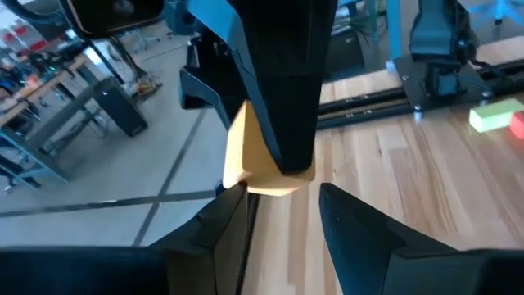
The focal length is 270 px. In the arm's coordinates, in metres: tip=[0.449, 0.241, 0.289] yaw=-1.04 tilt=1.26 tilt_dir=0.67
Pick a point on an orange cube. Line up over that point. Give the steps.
Orange cube: pixel (255, 160)
Going straight down, the gripper lands at: (288, 196)
Error right in the image ≈ -0.004 m
Error up in the image ≈ -0.001 m
Image right, in the arm's axes = (cos(yaw), sin(yaw)) = (cos(-1.04), sin(-1.04)) = (0.506, -0.862)
Image up, in the arm's axes = (-sin(yaw), cos(yaw)) = (0.862, 0.506)
Move = error right · image right + error up · image up = -0.004 · (0.506, -0.862) + (-0.001) · (0.862, 0.506) = (-0.003, 0.003) m
Goal = tip + move = (0.449, 0.241) + (-0.003, 0.003) = (0.446, 0.244) m
Length of the move = √((-0.003)² + 0.003²) = 0.004 m
Lined up before moving (within 0.02 m)? 0.004 < 0.02, so yes
